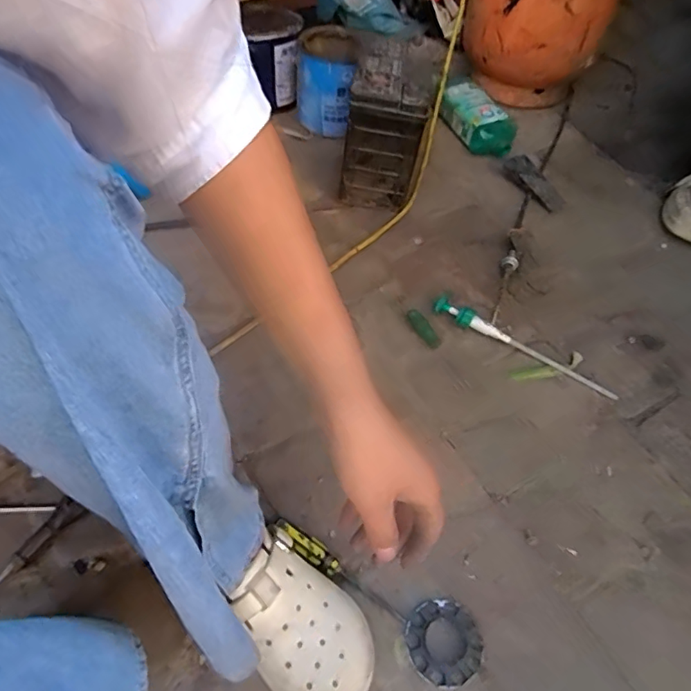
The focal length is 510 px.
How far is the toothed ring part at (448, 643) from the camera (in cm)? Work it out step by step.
Opposite edges: (443, 598), (443, 688)
Actual span ~ 9.2 cm
Span in pixels = 688 - 598 = 90 px
Depth = focal length * actual span / span in pixels = 510 * 9.2 / 90 = 52.1 cm
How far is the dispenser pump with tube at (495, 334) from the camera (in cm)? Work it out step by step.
Opposite edges: (434, 301), (617, 400)
Actual span ~ 30.6 cm
Span in pixels = sqrt((617 - 434)**2 + (400 - 301)**2) = 208 px
Depth = focal length * actual span / span in pixels = 510 * 30.6 / 208 = 75.0 cm
